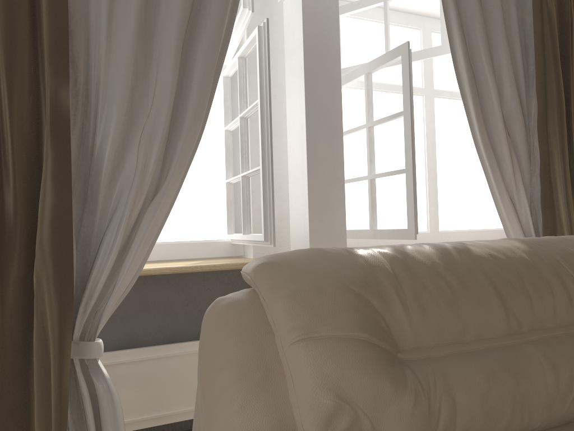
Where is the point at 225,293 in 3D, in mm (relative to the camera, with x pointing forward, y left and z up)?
(2478, 306, -387)

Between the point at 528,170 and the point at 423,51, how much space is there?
2.65 ft

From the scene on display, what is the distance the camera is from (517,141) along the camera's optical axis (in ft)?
7.82

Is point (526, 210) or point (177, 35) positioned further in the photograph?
point (526, 210)

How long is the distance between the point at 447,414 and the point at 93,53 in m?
1.43

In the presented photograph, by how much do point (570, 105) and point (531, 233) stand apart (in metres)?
0.65

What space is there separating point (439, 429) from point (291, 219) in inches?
60.2

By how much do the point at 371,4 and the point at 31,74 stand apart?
1.93 metres

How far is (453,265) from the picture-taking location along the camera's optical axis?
1286mm

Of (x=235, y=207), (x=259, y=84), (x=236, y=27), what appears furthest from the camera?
(x=235, y=207)

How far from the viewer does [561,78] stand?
91.8 inches

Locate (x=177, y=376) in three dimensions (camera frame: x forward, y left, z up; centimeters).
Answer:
(225, 50, -73)

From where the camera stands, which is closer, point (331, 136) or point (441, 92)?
point (331, 136)

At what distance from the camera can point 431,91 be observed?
3.24 meters

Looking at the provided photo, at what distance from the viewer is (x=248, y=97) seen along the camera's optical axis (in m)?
2.57

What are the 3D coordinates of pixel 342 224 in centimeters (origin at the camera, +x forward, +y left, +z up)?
(236, -26, -4)

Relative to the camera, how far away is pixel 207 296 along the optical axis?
8.00 feet

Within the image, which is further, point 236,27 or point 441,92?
point 441,92

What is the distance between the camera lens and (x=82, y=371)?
157 centimetres

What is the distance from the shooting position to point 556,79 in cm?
233

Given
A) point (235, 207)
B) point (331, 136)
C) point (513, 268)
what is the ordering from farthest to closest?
point (235, 207), point (331, 136), point (513, 268)

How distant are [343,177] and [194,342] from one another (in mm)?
1036

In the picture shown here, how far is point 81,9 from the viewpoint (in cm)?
157
